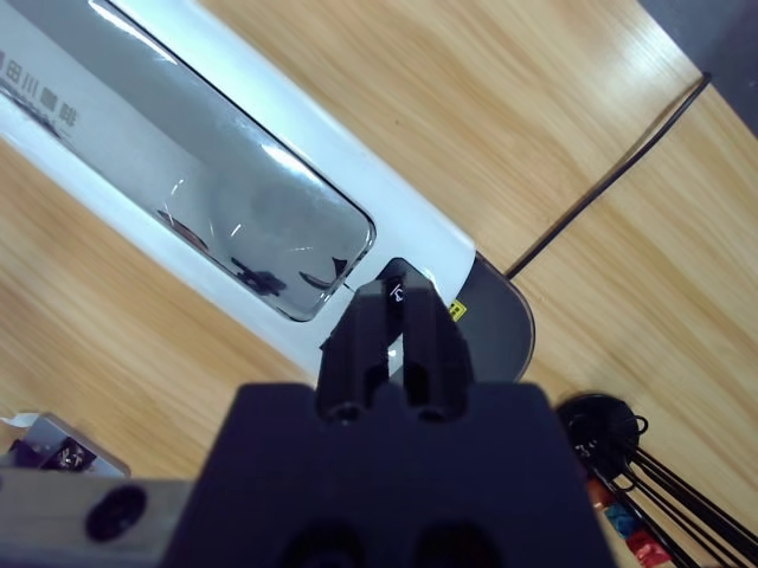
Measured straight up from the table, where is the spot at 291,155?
The spot at 291,155 is 0.218 meters above the table.

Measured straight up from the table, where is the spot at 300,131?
Measured up from the table, the spot at 300,131 is at 0.213 meters.

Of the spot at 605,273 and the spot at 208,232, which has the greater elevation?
Of the spot at 605,273 and the spot at 208,232, the spot at 208,232 is higher.

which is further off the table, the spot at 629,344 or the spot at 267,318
The one that's higher is the spot at 267,318.

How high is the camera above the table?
The camera is 0.354 meters above the table.

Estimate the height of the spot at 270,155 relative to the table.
Relative to the table, the height of the spot at 270,155 is 0.218 meters.

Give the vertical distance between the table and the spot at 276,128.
Measured up from the table, the spot at 276,128 is at 0.215 meters.

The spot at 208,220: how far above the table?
Relative to the table, the height of the spot at 208,220 is 0.218 meters.

